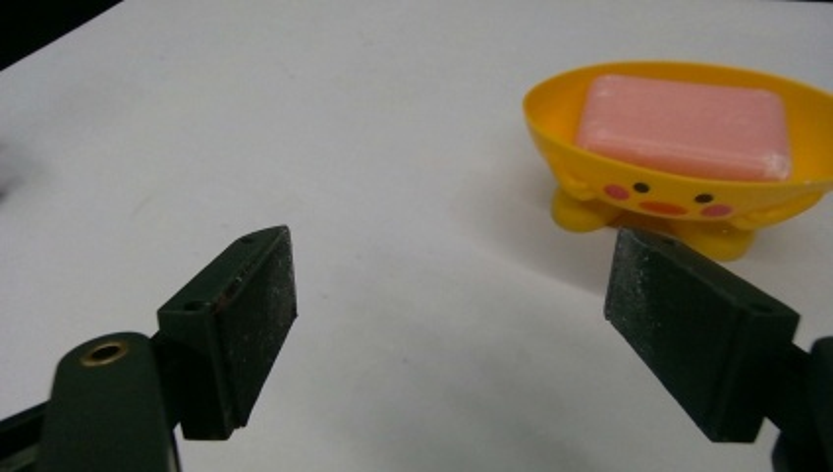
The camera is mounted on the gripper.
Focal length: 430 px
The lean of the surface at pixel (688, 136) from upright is 87 degrees.
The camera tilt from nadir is 38 degrees.
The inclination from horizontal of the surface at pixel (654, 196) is 82 degrees.
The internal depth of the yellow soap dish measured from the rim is 2.1 in.
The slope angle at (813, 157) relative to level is 26 degrees.
